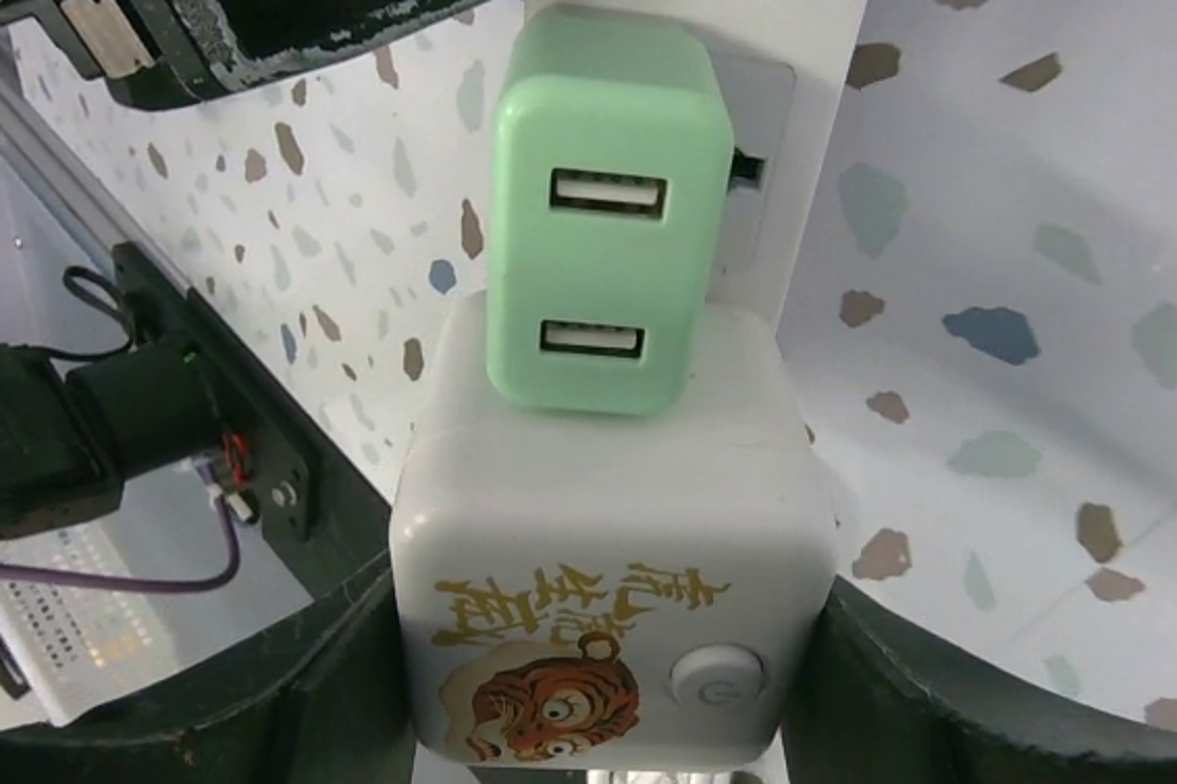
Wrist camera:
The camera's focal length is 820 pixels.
Fingers open to 3 inches. Is the smaller teal adapter located at (610, 129) narrow enough for them? -> Yes
Imagine sliding the power strip located at (776, 19) to where the smaller teal adapter located at (610, 129) is: how far left/right, up/down and forward/back does it go, by the camera's axes? Report lengths in inches. -> left: 0.9, down: 1.1, back: 1.1
